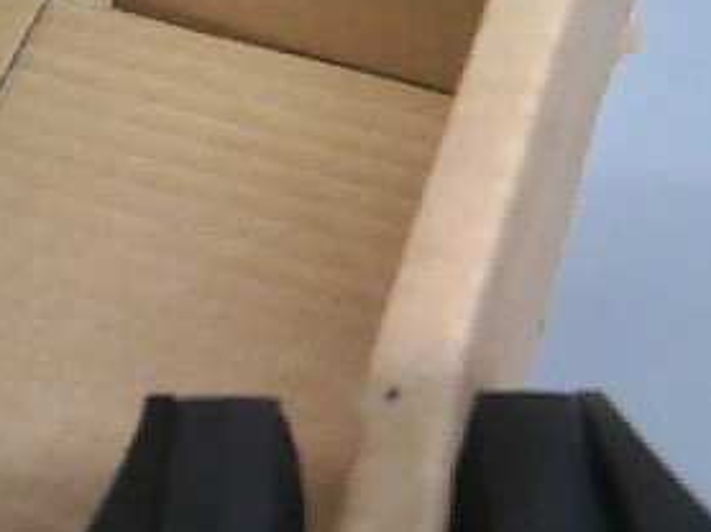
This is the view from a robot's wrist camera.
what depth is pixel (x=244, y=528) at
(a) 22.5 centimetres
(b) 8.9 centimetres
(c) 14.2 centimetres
(b)
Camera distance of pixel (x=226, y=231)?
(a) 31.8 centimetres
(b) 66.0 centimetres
(a)
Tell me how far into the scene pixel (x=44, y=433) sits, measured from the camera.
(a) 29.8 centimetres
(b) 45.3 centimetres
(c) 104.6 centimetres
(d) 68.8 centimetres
(a)
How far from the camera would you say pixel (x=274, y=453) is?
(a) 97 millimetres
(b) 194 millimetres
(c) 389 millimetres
(a)
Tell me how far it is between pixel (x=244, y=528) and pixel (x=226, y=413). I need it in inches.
0.5 inches
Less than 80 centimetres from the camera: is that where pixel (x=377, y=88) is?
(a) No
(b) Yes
(b)
